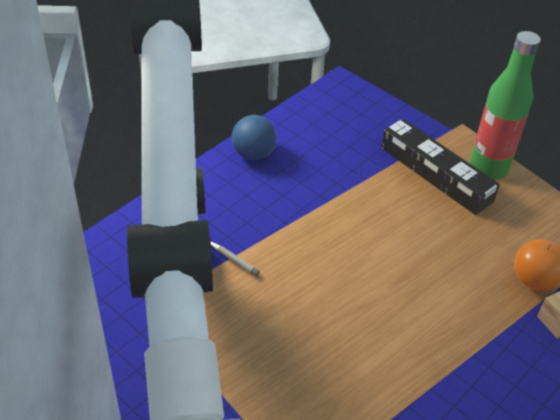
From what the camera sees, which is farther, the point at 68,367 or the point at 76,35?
the point at 76,35

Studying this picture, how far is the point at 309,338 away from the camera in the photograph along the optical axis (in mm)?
1007

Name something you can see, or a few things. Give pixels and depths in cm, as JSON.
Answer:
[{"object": "ball", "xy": [254, 137], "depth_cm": 117.7}, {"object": "pen", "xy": [236, 260], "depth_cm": 107.8}]

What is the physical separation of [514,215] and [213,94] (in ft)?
4.934

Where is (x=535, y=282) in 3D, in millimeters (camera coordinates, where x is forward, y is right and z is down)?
(1040, 326, 92)

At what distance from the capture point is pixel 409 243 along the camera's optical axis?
112.1cm

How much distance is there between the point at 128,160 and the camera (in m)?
2.300

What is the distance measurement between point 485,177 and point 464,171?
0.031 m

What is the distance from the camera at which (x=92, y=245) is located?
1097 mm

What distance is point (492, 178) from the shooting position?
1.213 metres

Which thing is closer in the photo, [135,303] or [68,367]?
[68,367]

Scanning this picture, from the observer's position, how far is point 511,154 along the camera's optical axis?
1186mm

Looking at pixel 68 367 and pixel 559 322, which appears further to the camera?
pixel 559 322

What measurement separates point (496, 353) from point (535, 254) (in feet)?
0.456

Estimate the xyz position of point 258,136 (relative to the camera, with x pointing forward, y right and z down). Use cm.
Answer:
(117.8, -3.1, -10.6)

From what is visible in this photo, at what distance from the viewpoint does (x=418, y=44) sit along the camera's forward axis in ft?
9.018

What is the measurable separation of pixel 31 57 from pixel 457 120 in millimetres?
2091

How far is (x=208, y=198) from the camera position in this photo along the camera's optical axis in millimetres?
1167
